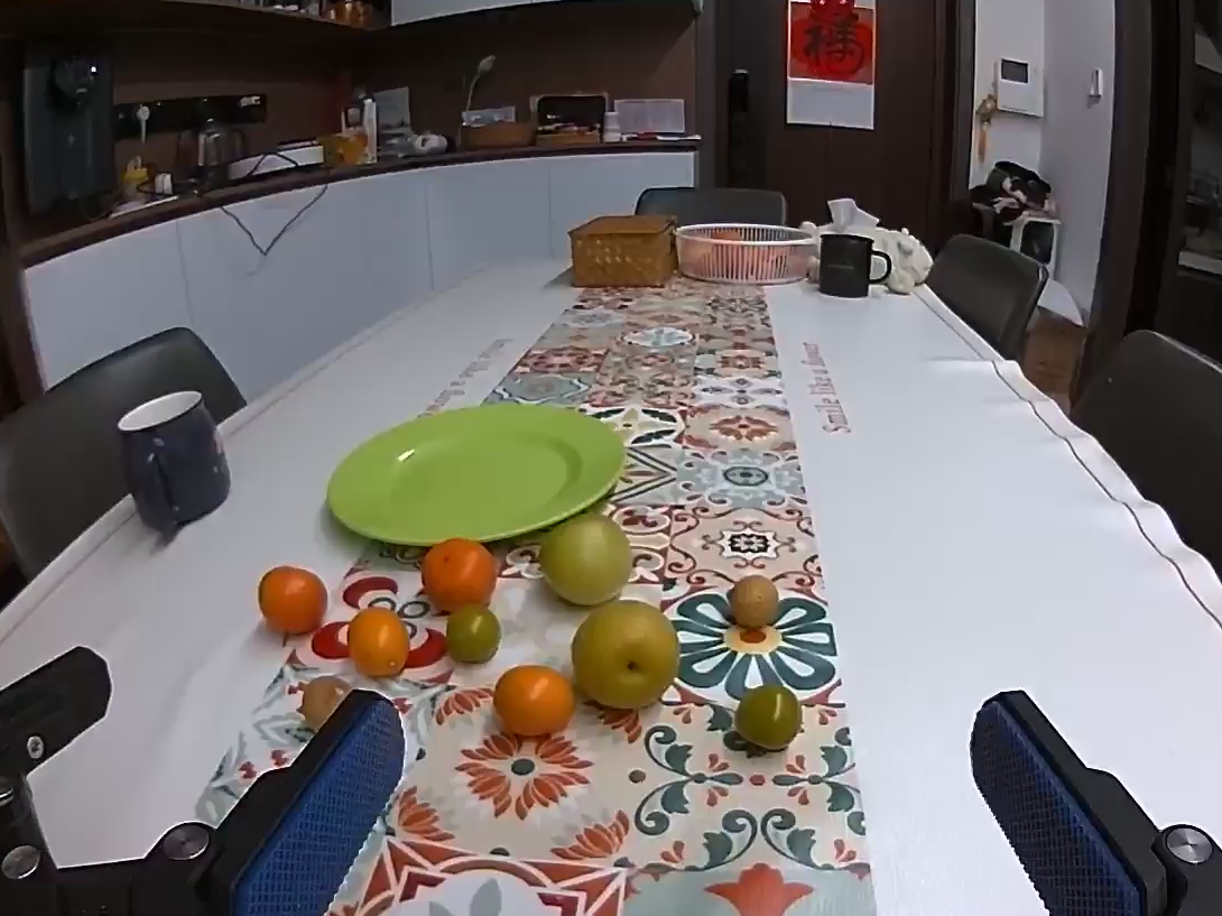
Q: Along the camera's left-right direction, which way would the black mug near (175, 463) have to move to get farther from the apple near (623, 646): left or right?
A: left
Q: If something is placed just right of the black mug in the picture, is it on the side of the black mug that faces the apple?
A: yes
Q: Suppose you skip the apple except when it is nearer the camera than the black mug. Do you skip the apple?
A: no
